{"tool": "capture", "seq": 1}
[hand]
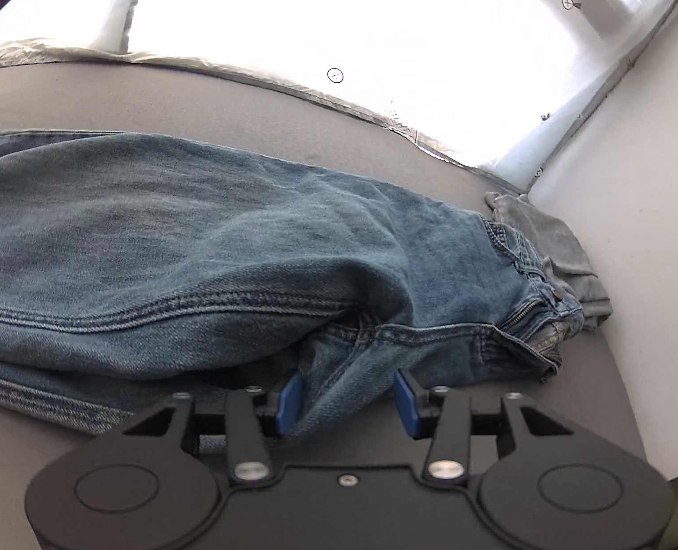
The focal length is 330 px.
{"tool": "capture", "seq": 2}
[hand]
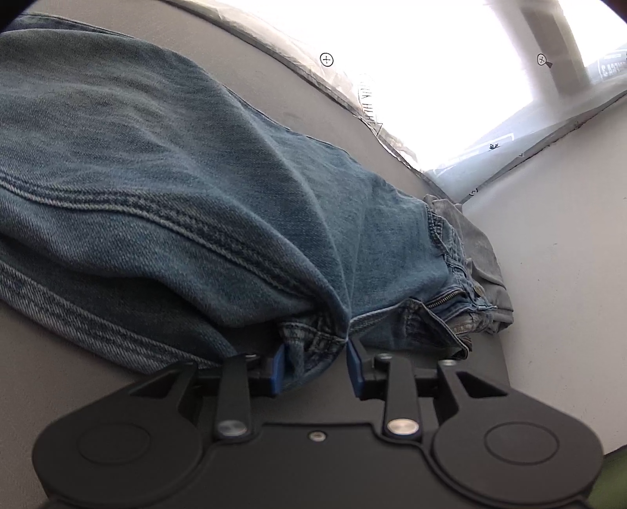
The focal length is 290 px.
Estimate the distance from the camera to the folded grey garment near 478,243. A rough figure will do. It's about 21 in away.
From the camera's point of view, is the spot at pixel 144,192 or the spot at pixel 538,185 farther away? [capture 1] The spot at pixel 538,185 is further away.
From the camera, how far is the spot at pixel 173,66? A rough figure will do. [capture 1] 16 in from the camera.
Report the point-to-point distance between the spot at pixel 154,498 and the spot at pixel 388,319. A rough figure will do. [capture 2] Around 8 in.
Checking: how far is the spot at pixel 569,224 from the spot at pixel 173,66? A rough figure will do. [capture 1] About 31 in.
